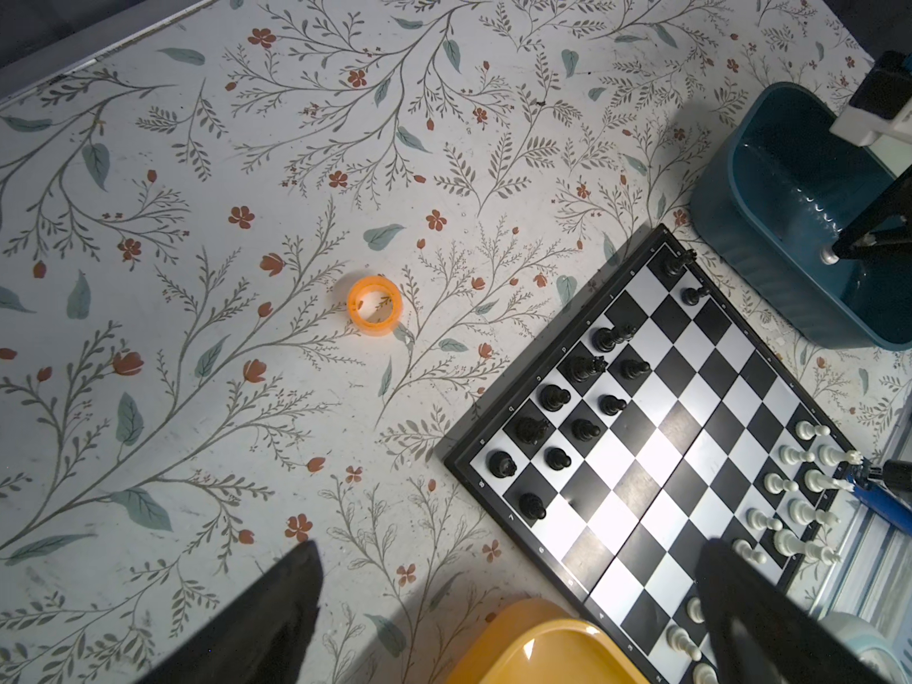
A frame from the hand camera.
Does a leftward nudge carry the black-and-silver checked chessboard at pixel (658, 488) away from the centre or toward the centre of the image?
toward the centre
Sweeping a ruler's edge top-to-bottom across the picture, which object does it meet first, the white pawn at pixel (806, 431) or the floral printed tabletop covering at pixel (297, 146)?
the floral printed tabletop covering
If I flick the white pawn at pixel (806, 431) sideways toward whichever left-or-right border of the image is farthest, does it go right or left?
left
